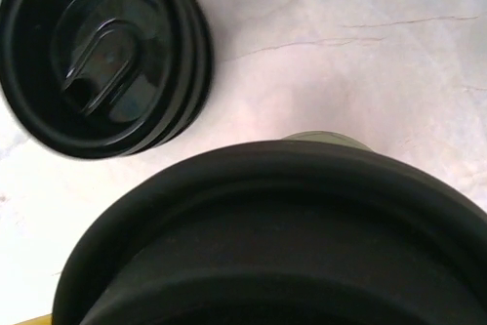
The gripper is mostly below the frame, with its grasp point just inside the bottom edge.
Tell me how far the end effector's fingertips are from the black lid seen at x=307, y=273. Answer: Close to 54 mm.
